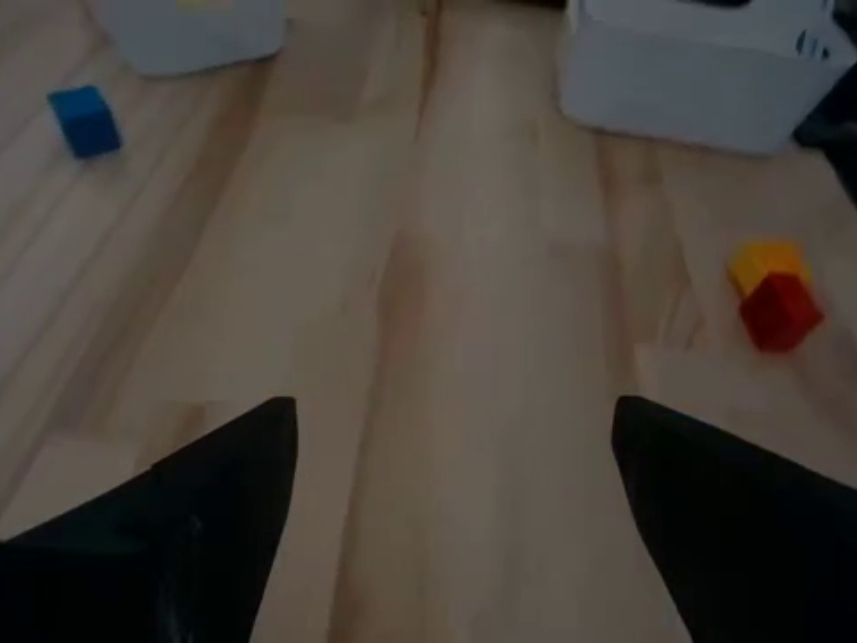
**If this photo were rotated 90 degrees clockwise, would the small orange block at pixel column 765, row 258 end up above or below the blue cube at pixel column 81, row 109?**
below

**Drawing a vertical divider line midway between the blue cube at pixel column 81, row 109 and the small orange block at pixel column 765, row 258, which side of it is the blue cube at pixel column 81, row 109 on, left or right?**
left

